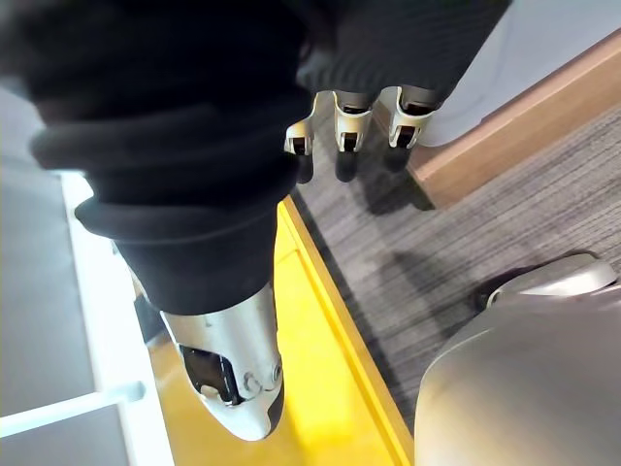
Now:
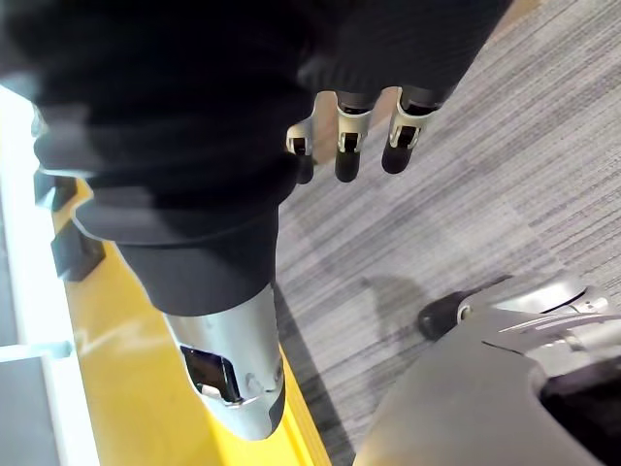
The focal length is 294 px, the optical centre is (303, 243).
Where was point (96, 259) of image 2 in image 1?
hidden
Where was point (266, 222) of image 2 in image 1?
on the gripper
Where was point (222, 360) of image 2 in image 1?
on the gripper
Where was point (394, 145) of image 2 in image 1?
on the gripper
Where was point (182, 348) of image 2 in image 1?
on the gripper
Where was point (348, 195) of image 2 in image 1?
[487, 247]
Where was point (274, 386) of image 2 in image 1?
on the gripper
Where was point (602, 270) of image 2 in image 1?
out of view
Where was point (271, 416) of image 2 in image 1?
on the gripper
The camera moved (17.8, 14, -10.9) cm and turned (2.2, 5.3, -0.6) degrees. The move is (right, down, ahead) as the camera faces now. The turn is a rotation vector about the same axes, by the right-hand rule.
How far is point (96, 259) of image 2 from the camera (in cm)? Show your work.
In image 1: hidden, so can't triangulate
Depth ≈ 67.2 cm
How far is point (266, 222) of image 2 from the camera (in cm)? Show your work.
In image 1: it moves with the camera, so can't triangulate
Depth ≈ 6.0 cm
